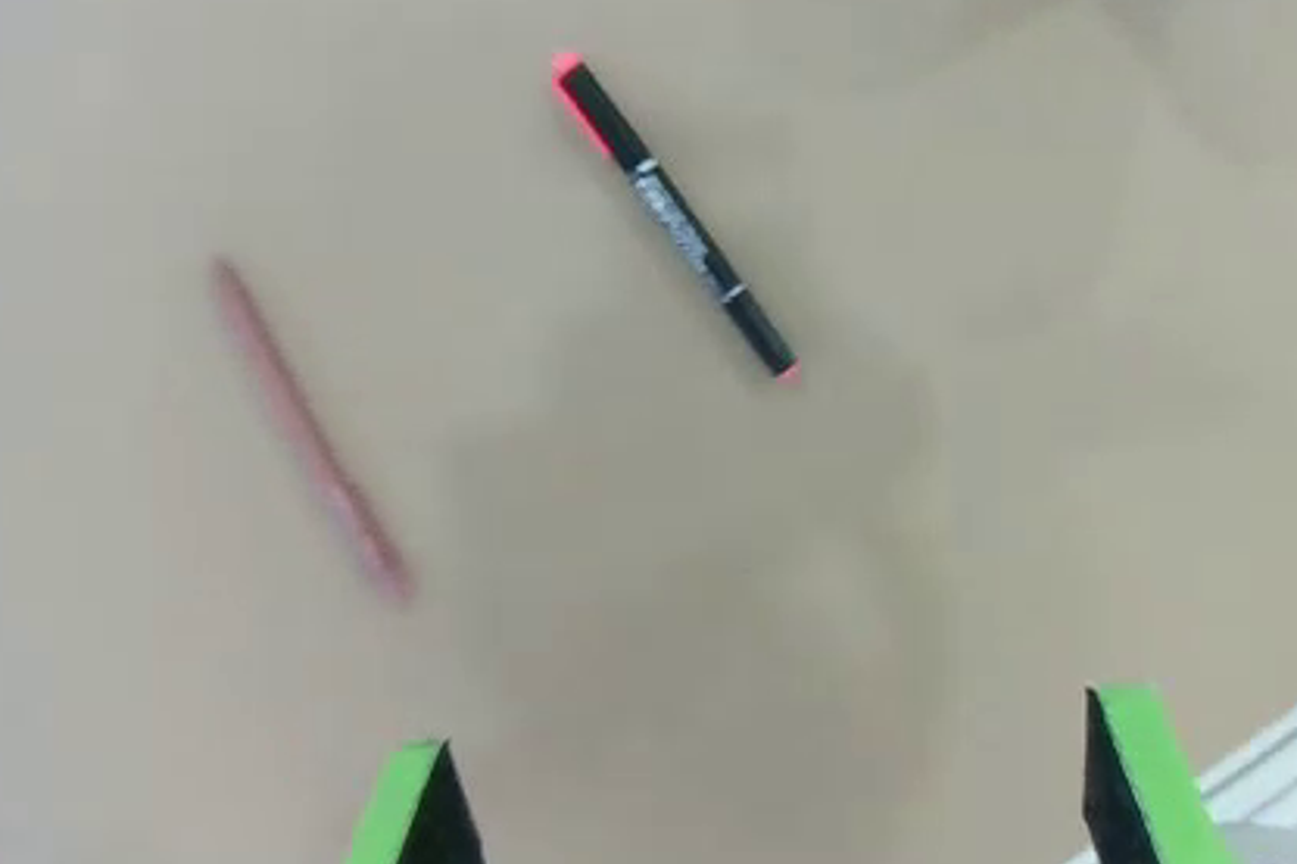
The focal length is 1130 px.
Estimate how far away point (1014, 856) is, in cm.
42.6
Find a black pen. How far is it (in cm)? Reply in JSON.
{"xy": [581, 92], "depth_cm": 37.2}
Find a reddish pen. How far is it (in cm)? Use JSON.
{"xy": [275, 378], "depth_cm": 38.4}
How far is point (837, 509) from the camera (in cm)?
40.4
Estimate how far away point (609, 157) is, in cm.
38.5
